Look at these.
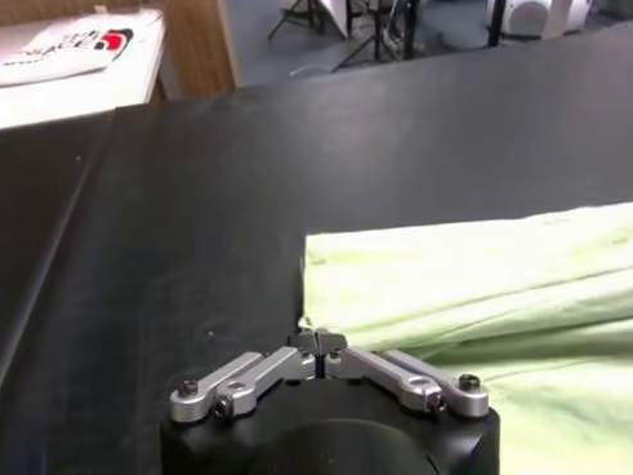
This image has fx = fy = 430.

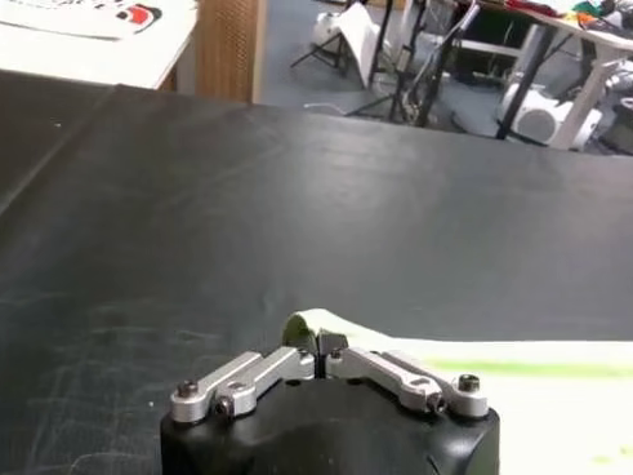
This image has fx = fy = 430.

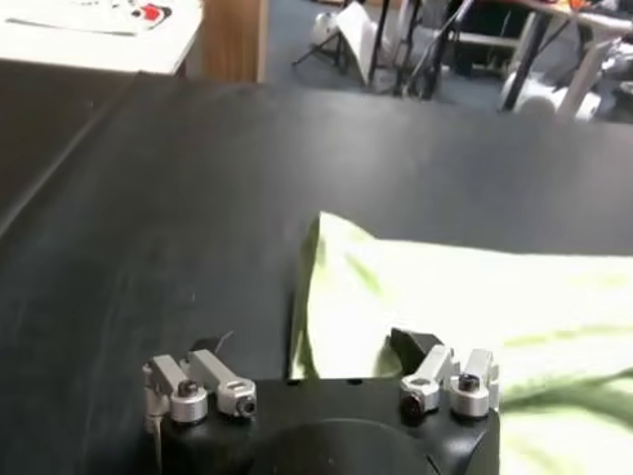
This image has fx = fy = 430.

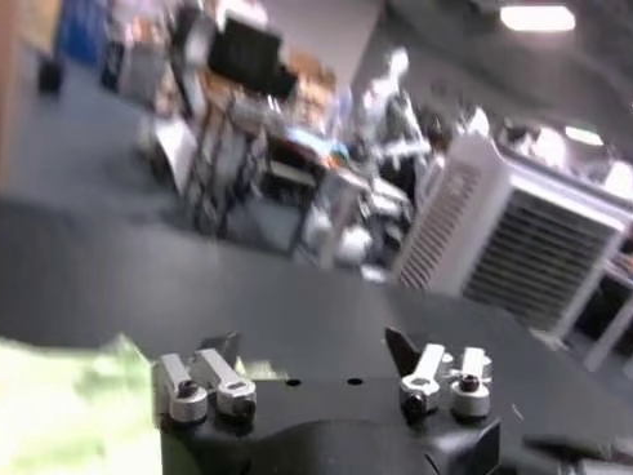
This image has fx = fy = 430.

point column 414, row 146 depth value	111.4 in
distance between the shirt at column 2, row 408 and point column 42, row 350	3.7 in
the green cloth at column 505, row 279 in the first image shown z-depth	11.0 in
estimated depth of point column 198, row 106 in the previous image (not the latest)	18.0 in
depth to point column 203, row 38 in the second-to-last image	40.5 in
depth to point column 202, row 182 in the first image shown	15.4 in
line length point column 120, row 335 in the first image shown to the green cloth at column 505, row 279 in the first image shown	9.9 in
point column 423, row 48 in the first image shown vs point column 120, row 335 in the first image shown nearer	Point column 120, row 335 in the first image shown
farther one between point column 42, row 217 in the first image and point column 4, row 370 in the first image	Point column 42, row 217 in the first image
